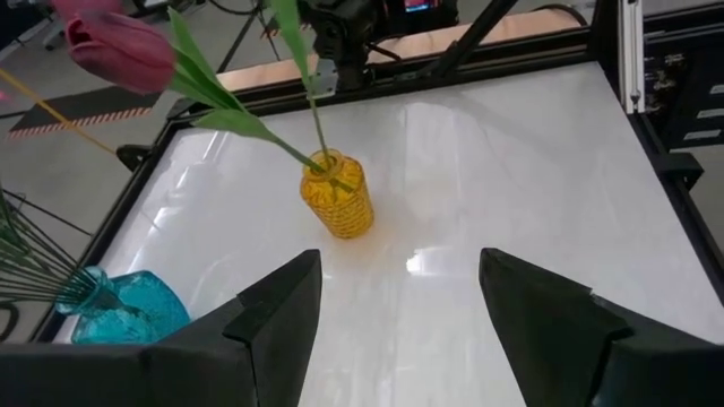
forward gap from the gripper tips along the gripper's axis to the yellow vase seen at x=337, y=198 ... 26.8 cm
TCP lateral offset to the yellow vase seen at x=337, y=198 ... left by 4.0 cm
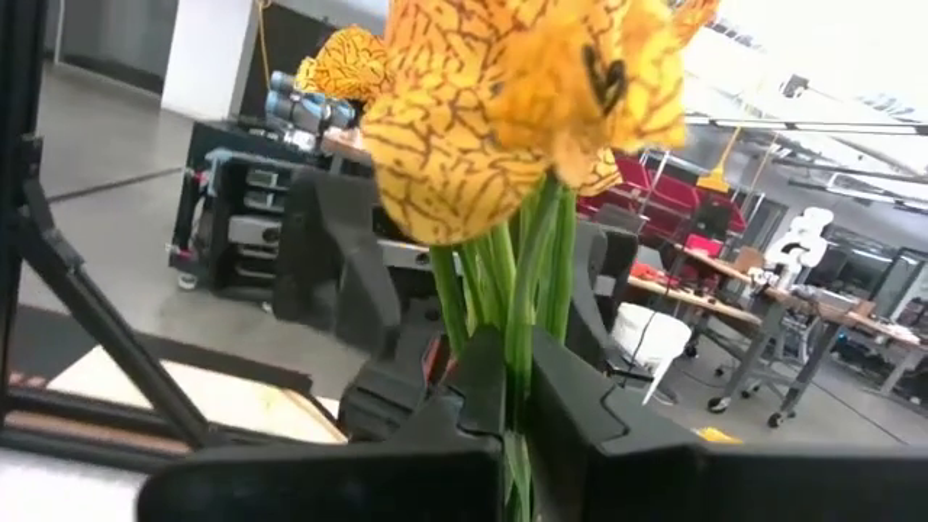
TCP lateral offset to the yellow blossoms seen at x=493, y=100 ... left by 0.6 cm
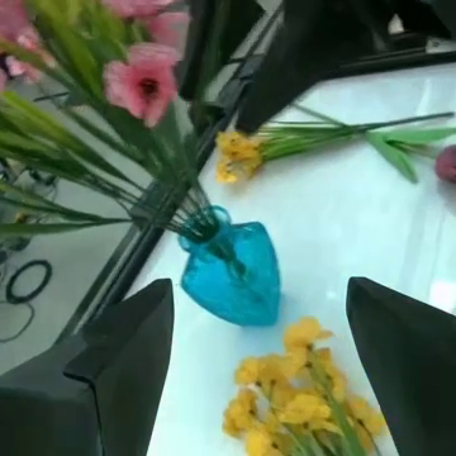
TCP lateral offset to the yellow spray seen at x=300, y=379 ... right by 4.7 cm
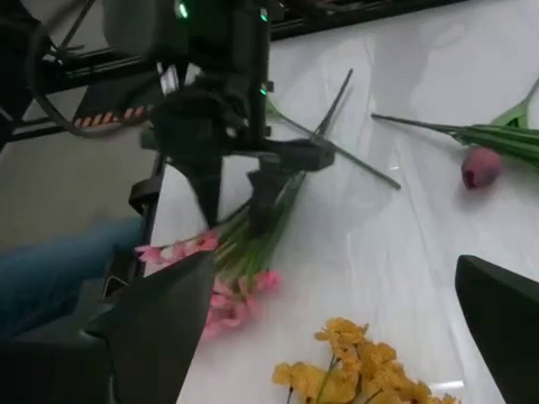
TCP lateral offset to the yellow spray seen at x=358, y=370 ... right by 2.8 cm
